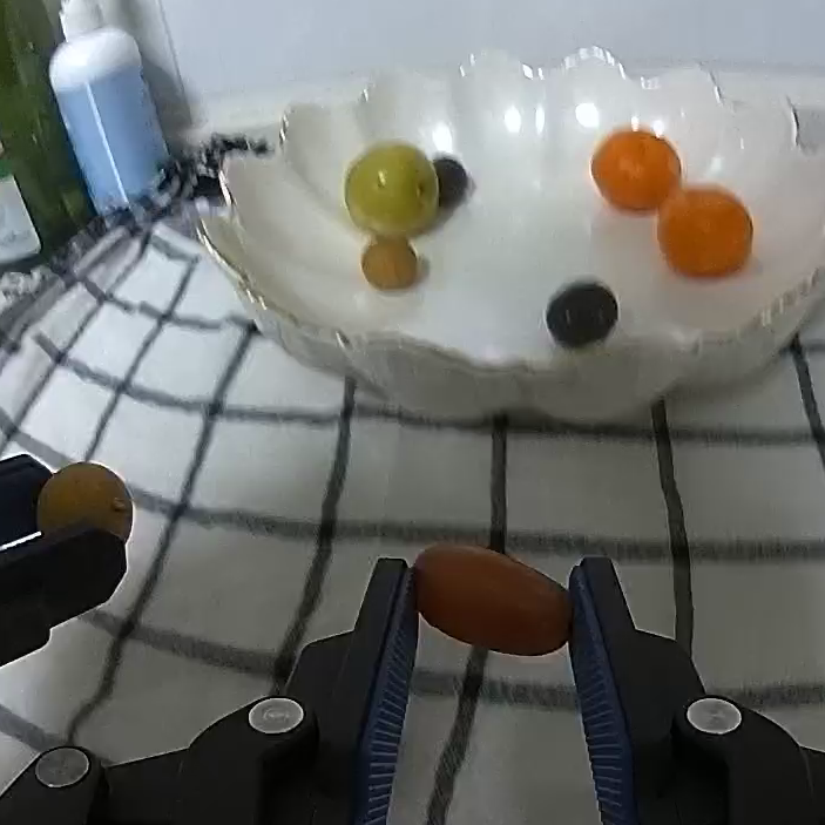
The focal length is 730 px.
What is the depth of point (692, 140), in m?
0.370
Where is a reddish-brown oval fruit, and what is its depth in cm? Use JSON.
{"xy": [493, 601], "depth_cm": 11.7}
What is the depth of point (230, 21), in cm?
40.6
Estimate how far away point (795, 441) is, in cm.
26.0
